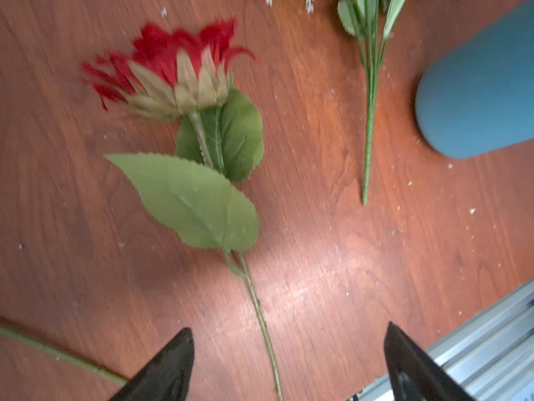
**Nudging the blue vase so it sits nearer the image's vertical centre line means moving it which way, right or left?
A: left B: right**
A

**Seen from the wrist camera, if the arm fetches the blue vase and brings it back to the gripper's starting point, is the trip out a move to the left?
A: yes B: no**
B

